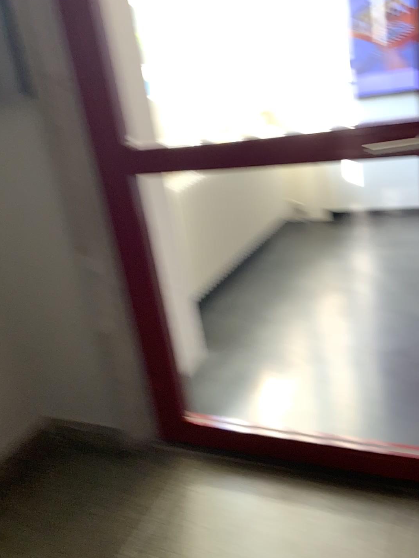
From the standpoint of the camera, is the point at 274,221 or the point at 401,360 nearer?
the point at 401,360

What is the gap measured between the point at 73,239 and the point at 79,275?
0.42 ft

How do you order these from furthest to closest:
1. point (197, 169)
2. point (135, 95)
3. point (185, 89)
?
point (185, 89) → point (135, 95) → point (197, 169)

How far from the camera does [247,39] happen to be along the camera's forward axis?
4.31 m

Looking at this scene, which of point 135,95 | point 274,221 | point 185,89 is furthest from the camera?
point 274,221

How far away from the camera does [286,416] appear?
93.5 inches

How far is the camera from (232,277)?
3736 mm

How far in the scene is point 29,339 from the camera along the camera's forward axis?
2407mm

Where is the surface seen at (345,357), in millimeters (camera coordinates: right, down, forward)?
(582, 337, 2715)

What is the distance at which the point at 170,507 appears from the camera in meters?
2.02

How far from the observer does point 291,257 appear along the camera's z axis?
3.92 m

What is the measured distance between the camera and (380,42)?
393cm

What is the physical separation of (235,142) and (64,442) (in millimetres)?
1397

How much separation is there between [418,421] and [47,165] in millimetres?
1460

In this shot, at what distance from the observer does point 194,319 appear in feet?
10.5

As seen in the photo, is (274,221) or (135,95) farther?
(274,221)

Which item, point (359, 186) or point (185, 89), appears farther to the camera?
point (359, 186)

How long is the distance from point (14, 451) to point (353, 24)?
10.5 ft

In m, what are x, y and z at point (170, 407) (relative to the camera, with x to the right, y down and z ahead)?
(-0.14, 0.47, 2.28)

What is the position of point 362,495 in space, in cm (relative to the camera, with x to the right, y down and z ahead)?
(47, 66, 192)

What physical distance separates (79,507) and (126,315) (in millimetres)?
654

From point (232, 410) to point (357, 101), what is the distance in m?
2.53

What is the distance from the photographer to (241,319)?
3217mm
